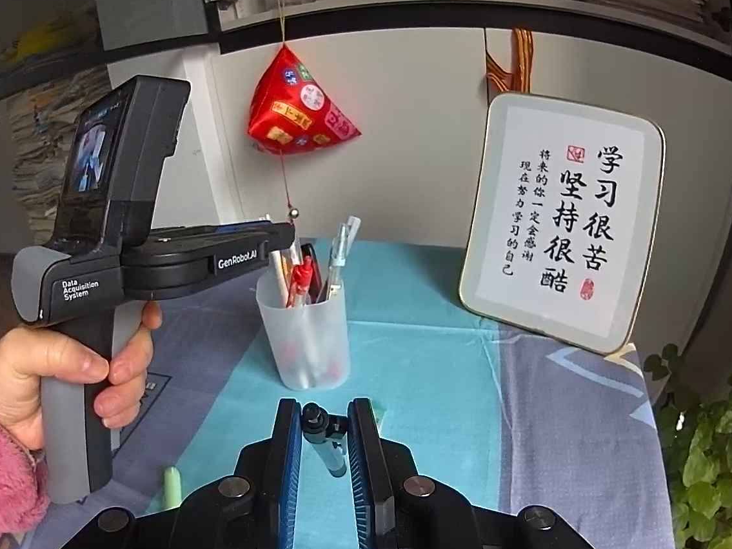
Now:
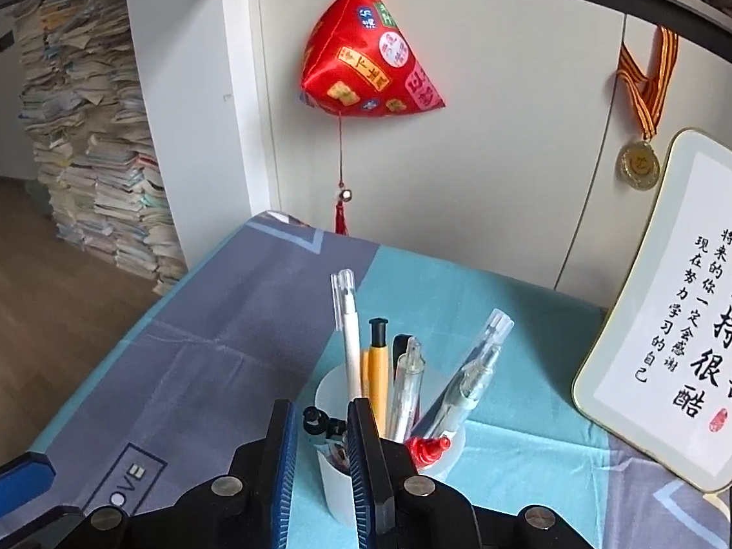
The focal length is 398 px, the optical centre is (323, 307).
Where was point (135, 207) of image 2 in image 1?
hidden
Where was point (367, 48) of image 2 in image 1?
[292, 99]
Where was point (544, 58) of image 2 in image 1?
[427, 80]
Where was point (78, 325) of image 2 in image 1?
hidden
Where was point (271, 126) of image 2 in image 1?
[233, 170]
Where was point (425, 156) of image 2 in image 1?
[353, 175]
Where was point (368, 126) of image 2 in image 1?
[304, 158]
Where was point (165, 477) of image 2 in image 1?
[170, 385]
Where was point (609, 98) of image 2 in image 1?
[484, 98]
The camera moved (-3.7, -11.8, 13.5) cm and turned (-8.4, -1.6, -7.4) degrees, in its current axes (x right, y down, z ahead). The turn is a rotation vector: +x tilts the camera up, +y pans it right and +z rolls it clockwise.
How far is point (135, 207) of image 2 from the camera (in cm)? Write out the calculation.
In image 1: hidden, so can't triangulate
Depth by eye ≈ 102.0 cm
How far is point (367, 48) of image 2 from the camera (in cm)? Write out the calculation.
In image 1: (292, 99)
Lens distortion: too large to triangulate
Depth by eye ≈ 37.9 cm
